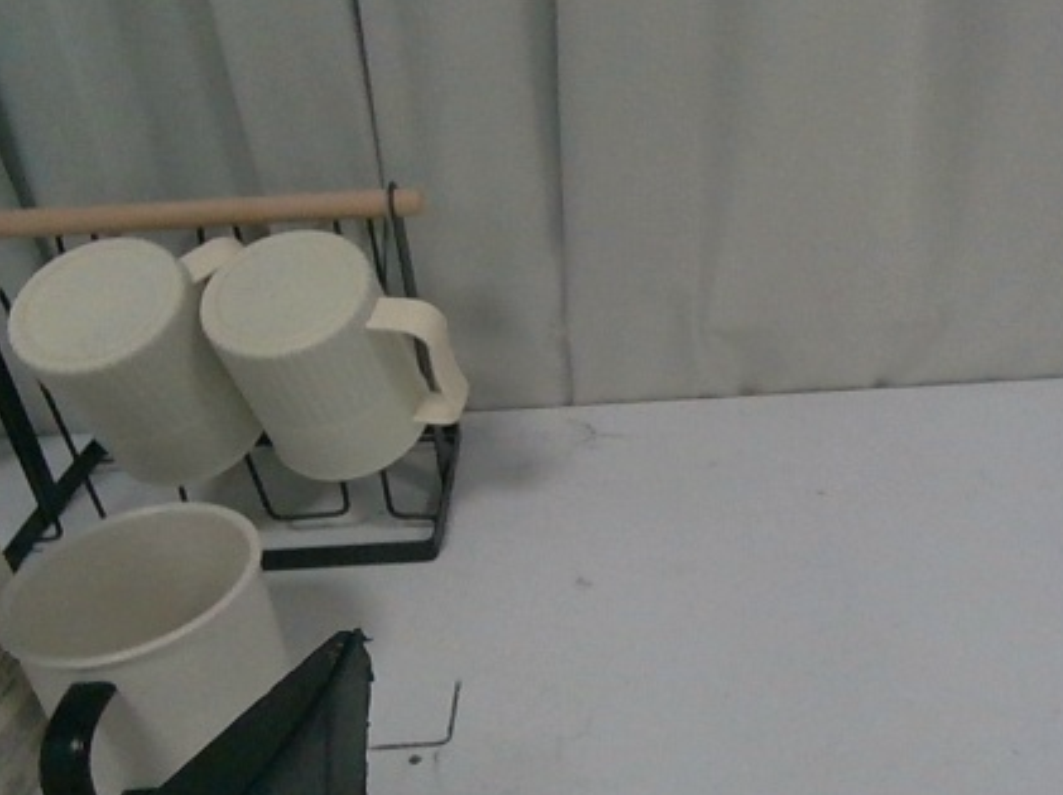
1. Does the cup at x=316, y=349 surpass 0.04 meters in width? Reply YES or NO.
YES
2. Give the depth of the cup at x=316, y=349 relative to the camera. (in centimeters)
41.5 centimeters
